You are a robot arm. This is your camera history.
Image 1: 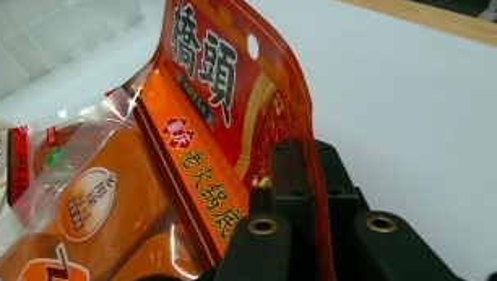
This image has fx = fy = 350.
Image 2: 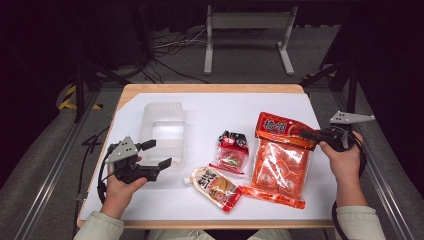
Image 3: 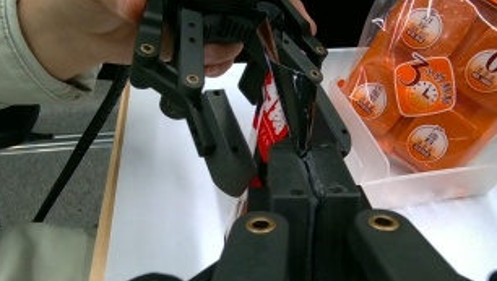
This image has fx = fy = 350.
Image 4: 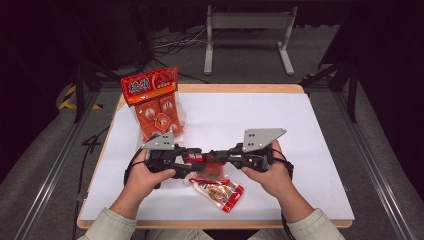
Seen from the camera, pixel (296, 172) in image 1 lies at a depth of 88 mm.
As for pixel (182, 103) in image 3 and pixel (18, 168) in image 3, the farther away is pixel (18, 168) in image 3.
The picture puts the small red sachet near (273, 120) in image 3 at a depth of 138 mm.
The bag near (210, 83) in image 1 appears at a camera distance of 190 mm.
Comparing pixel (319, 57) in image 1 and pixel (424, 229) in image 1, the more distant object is pixel (319, 57) in image 1.
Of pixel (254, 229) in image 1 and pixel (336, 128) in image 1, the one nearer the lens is pixel (254, 229) in image 1.
